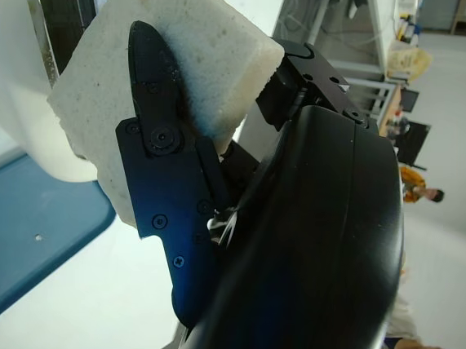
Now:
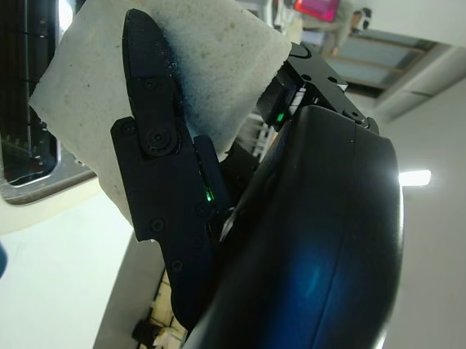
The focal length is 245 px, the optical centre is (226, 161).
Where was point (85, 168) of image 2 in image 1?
hidden
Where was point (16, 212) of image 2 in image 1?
[86, 165]
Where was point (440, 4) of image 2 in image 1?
out of view
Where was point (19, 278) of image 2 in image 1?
[127, 225]
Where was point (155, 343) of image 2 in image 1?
hidden
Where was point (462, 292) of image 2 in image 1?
out of view
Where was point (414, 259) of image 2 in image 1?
out of view
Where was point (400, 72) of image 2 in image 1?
out of view
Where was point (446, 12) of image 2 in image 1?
out of view
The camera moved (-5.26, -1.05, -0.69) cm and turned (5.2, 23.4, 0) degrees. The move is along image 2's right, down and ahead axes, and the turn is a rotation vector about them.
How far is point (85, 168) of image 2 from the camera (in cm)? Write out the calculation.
Same point in image 1: hidden, so can't triangulate
Estimated depth: about 17.2 cm
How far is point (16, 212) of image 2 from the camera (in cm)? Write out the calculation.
Same point in image 1: (86, 165)
Lens distortion: small
With the camera's turn undone = (86, 165) rotated by (-5.2, -23.4, 0) degrees = (-103, 195)
Shift in x = -103 - 16 = -119 px
Pixels from centre = -103 - 226 = -329 px
Depth = (focal length * move right - pixels from centre * move ahead) / shift = (245 * (-5.26) - (-329) * (-0.69)) / (-119) = (-1288.7 - 227.01) / (-119) = -1515.71 / (-119) = 12.7 cm
